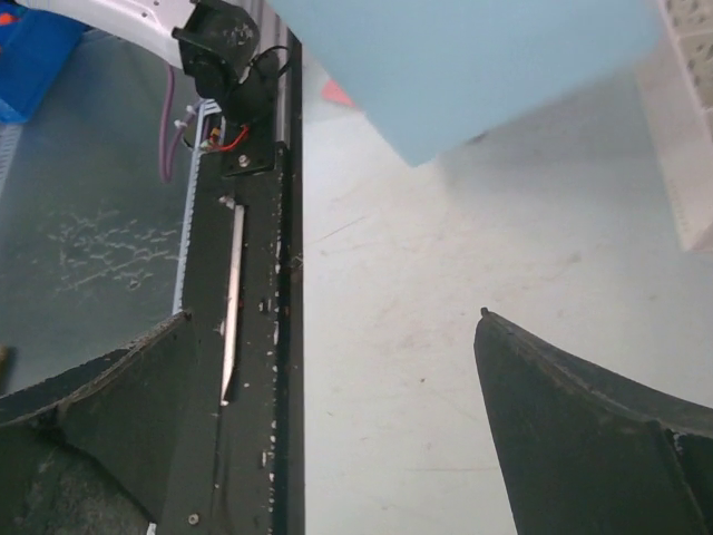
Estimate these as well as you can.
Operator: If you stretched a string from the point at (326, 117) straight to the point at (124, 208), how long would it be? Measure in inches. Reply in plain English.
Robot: The actual distance between the point at (326, 117) and the point at (124, 208) is close to 11.5 inches.
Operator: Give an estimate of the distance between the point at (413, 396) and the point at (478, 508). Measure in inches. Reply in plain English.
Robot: The vector from the point at (413, 396) to the point at (478, 508) has a length of 4.1 inches.
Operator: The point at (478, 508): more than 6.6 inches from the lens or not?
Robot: Yes
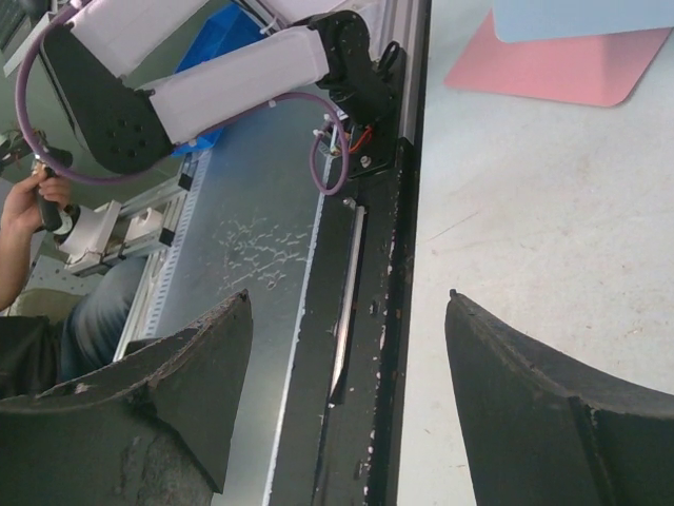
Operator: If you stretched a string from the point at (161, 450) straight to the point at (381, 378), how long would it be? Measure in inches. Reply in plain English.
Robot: The actual distance between the point at (161, 450) and the point at (381, 378) is close to 14.6 inches.
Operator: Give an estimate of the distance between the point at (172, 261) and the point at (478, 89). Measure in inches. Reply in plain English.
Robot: The vector from the point at (172, 261) to the point at (478, 89) has a length of 23.1 inches.
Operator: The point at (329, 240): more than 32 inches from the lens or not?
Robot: No
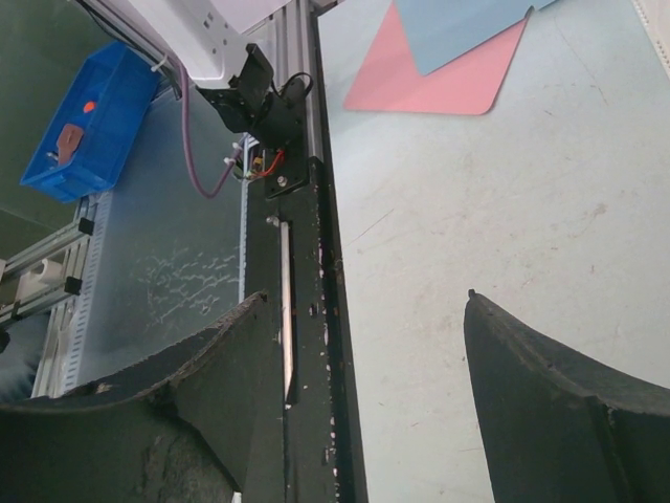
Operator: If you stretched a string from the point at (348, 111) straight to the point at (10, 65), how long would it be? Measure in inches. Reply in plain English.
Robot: The actual distance between the point at (348, 111) and the point at (10, 65) is close to 62.8 inches.
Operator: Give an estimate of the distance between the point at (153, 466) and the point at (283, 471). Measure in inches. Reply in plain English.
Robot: The vector from the point at (153, 466) to the point at (283, 471) has a length of 17.1 inches.
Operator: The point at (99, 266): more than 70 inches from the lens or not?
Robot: No
